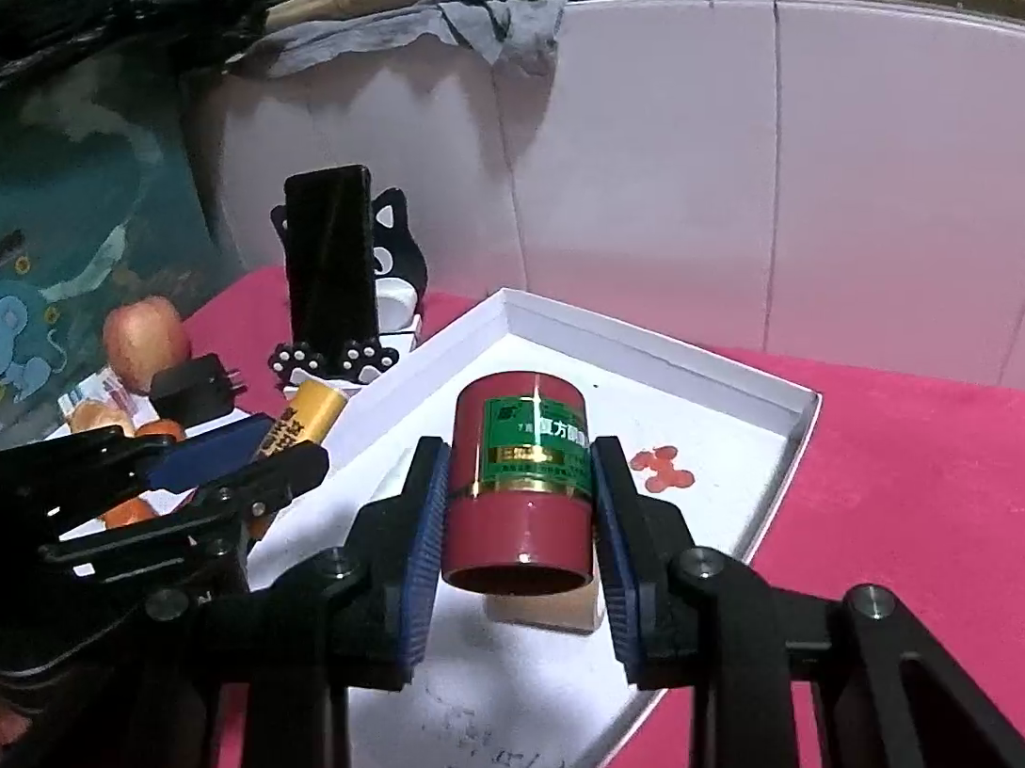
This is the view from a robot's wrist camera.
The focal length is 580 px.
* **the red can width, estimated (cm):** 2.7
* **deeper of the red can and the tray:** tray
